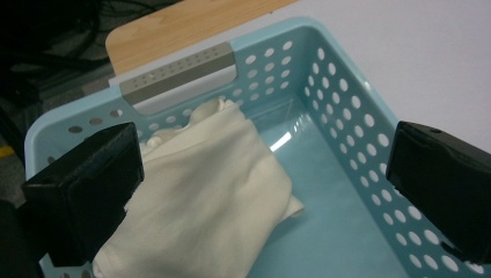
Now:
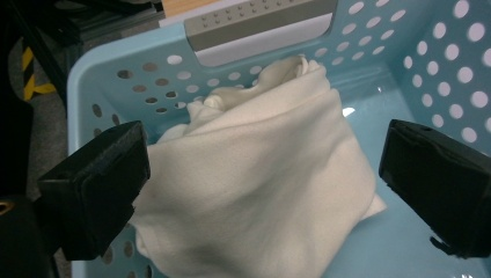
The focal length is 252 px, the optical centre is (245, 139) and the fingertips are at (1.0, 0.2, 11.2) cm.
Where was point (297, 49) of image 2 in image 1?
[216, 92]
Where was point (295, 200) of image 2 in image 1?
[224, 211]
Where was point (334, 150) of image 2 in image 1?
[253, 166]
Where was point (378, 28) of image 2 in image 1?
[275, 70]
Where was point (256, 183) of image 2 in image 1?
[182, 199]
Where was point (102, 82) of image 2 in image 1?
[55, 138]
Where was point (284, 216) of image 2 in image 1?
[215, 225]
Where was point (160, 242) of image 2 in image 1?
[111, 261]
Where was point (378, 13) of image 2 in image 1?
[269, 60]
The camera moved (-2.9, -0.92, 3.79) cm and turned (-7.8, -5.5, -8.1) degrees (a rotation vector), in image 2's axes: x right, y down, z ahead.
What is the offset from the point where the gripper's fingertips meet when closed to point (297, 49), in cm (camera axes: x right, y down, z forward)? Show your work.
Same point in image 1: (216, 92)
Lens distortion: small
Corrected for the turn = (216, 92) rotated by (7.8, 5.5, 8.1) degrees = (249, 54)
Parallax in x = 249 - 297 = -48 px
Pixels from centre = 249 - 245 = 4 px
Depth = (focal length × move right - pixels from centre × move ahead) / parallax = (252 × (-2.9) - 4 × 3.79) / (-48) = (-730.8 - 15.16) / (-48) = -745.96 / (-48) = 15.5 cm
Right of the camera = (x - centre x) × depth / focal length = (297 - 245) × 15.5 / 252 = 3.2 cm
Down from the camera = (y - centre y) × depth / focal length = (49 - 139) × 15.5 / 252 = -5.5 cm
From the fingertips = (right, down, depth) - fingertips = (3.2, -5.5, 15.5) - (1.0, 0.2, 11.2) = (2.2, -5.7, 4.3) cm
If I closed now, would that point be between the fingertips? no
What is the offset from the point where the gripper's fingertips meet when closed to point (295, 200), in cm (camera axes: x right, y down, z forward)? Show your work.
Same point in image 1: (224, 211)
Lens distortion: small
Corrected for the turn = (224, 211) rotated by (7.8, 5.5, 8.1) degrees = (241, 173)
Parallax in x = 241 - 295 = -54 px
Pixels from centre = 241 - 245 = -4 px
Depth = (focal length × move right - pixels from centre × move ahead) / parallax = (252 × (-2.9) - (-4) × 3.79) / (-54) = (-730.8 - (-15.16)) / (-54) = -715.64 / (-54) = 13.3 cm
Right of the camera = (x - centre x) × depth / focal length = (295 - 245) × 13.3 / 252 = 2.6 cm
Down from the camera = (y - centre y) × depth / focal length = (200 - 139) × 13.3 / 252 = 3.2 cm
From the fingertips = (right, down, depth) - fingertips = (2.6, 3.2, 13.3) - (1.0, 0.2, 11.2) = (1.6, 3.0, 2.1) cm
If I closed now, would that point be between the fingertips? no
